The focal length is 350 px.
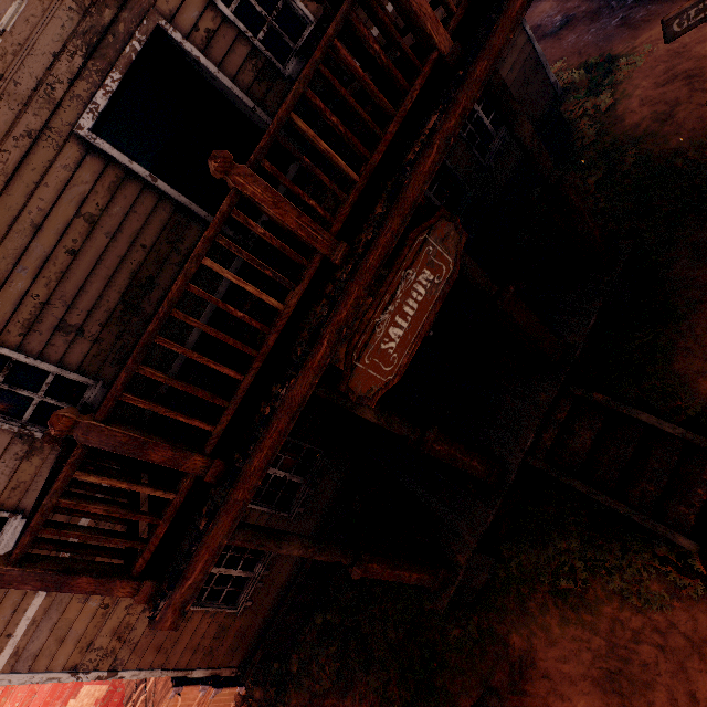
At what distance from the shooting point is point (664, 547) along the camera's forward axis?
13.6 feet

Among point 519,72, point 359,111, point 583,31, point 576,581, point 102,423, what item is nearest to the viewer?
point 102,423

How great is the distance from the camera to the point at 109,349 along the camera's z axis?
4816mm

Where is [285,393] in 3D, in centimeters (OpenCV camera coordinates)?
(-51, 30, 266)

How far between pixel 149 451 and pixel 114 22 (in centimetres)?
509

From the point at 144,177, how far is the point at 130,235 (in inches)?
29.9

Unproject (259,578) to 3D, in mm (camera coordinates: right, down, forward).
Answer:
(-1785, 4248, 6680)

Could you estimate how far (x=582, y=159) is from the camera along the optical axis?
7.93m

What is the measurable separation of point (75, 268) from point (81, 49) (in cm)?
249

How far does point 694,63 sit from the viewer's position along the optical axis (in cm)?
692

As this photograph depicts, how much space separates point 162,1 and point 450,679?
9956 millimetres

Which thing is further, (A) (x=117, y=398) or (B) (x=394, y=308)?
(B) (x=394, y=308)

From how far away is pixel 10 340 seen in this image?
4.31m

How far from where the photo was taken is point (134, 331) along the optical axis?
4.92m

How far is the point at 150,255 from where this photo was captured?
483 cm

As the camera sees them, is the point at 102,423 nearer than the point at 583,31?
Yes

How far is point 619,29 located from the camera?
8.96m

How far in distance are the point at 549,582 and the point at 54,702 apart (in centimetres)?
1140

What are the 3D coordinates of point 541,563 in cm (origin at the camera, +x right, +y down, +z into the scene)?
(265, 296, 498)

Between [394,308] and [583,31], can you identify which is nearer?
[394,308]

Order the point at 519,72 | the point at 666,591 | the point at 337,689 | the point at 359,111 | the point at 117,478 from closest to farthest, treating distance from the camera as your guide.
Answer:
the point at 117,478, the point at 359,111, the point at 666,591, the point at 337,689, the point at 519,72

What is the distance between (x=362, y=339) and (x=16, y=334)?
14.6 feet

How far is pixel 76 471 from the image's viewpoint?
226cm
